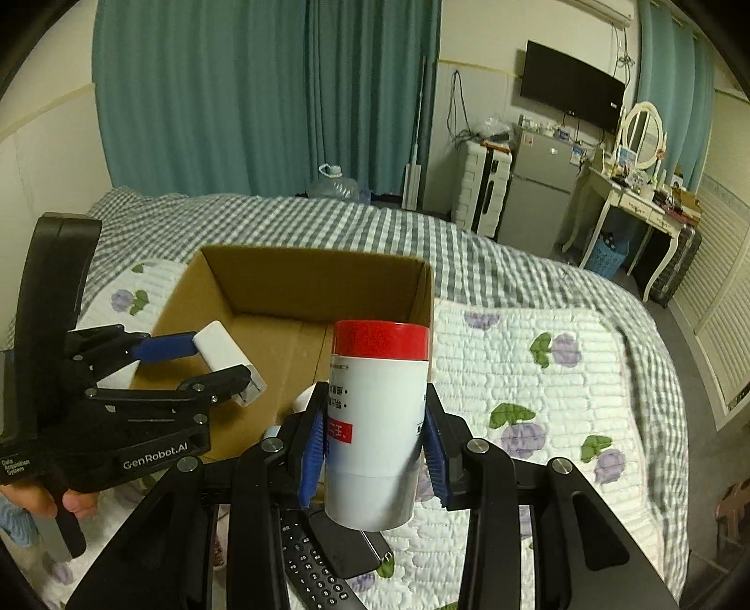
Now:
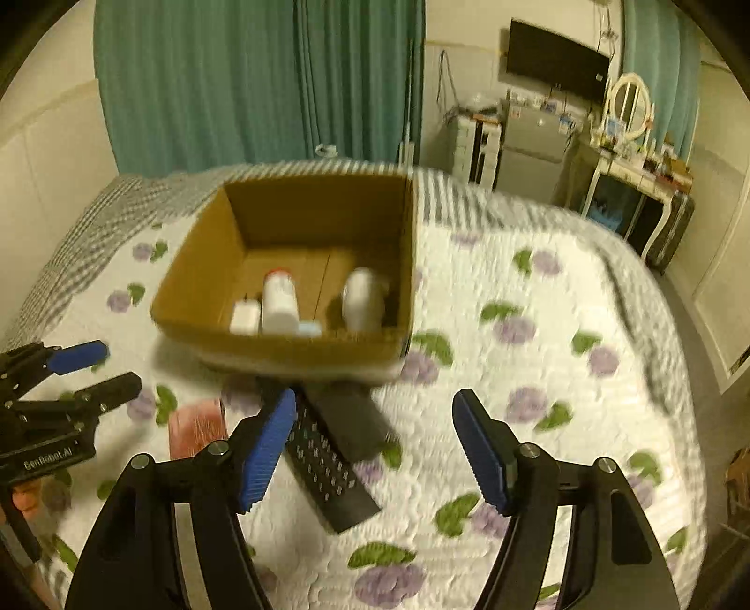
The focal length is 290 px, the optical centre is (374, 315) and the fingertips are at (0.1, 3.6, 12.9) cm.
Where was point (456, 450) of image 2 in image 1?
[448, 565]
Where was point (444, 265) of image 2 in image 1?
[455, 353]
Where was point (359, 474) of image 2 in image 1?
[351, 584]
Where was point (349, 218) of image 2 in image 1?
[353, 298]
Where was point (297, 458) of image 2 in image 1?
[289, 568]
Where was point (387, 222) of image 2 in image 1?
[396, 306]
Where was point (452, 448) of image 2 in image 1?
[445, 564]
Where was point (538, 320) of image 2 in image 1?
[551, 423]
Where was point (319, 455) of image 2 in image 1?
[311, 570]
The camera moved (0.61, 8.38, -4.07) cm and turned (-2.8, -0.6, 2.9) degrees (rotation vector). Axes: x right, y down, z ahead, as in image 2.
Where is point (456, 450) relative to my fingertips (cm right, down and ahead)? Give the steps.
Same point in image 1: (448, 565)
Lens distortion: too large to triangulate
Estimated depth ~ 21.9 cm
Right of the camera ~ 6.9 cm
Down from the camera ~ 11.5 cm
Offset = (right, down, depth) - fingertips = (6.9, 11.5, 21.9) - (0.1, 3.6, 12.9) = (6.8, 7.9, 9.0) cm
Is that point where the fingertips would close? no
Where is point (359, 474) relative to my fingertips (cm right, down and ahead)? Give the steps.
Same point in image 1: (351, 584)
Lens distortion: too large to triangulate
Estimated depth ~ 21.8 cm
Right of the camera ~ -1.3 cm
Down from the camera ~ 13.4 cm
Offset = (right, down, depth) - fingertips = (-1.3, 13.4, 21.8) - (0.1, 3.6, 12.9) = (-1.4, 9.8, 8.9) cm
Is that point where the fingertips would close? no
